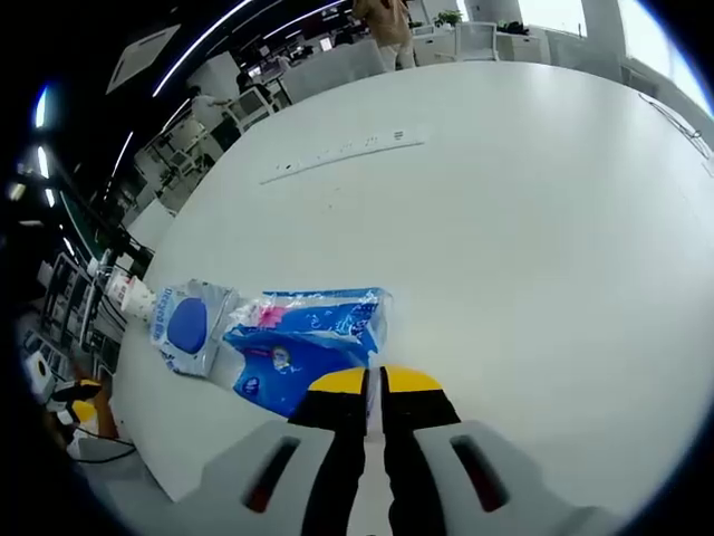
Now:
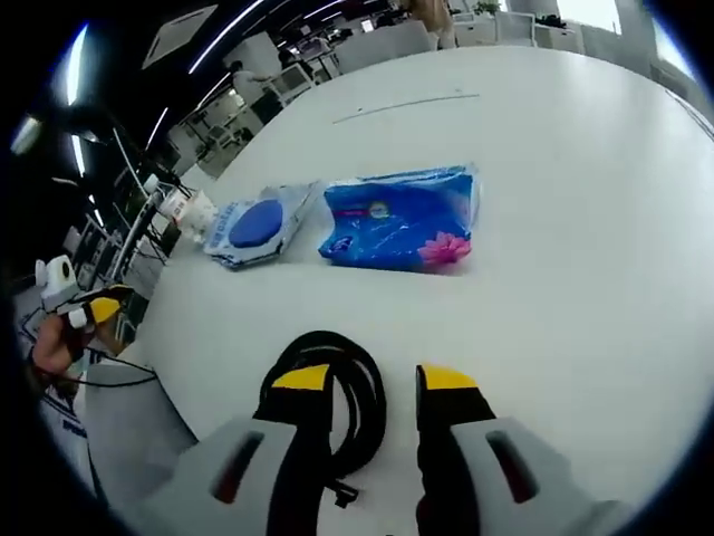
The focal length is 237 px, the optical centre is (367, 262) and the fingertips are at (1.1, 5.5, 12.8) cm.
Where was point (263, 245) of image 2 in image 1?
[194, 355]
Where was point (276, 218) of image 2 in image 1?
[201, 325]
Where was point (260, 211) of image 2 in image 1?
[188, 311]
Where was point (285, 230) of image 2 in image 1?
[208, 346]
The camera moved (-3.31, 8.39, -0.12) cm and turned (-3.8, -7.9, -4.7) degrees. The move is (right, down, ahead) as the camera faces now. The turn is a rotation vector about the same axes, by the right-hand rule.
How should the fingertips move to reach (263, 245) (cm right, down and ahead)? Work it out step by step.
Same point in image 1: (194, 355)
Lens distortion: too large to triangulate
Estimated depth ≈ 25.4 cm
Right of the camera ≈ -12.0 cm
Down from the camera ≈ -2.0 cm
From the fingertips = (right, down, depth) - fingertips = (-12.0, -2.0, 25.4) - (1.1, 5.5, 12.8) = (-13.1, -7.5, 12.6) cm
Between the fingers? no
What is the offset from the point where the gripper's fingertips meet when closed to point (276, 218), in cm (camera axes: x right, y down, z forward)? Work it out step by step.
Same point in image 1: (201, 325)
Lens distortion: too large to triangulate
Estimated depth ≈ 27.5 cm
Right of the camera ≈ -11.4 cm
Down from the camera ≈ -5.4 cm
From the fingertips = (right, down, depth) - fingertips = (-11.4, -5.4, 27.5) - (1.1, 5.5, 12.8) = (-12.5, -10.9, 14.7) cm
Between the fingers? no
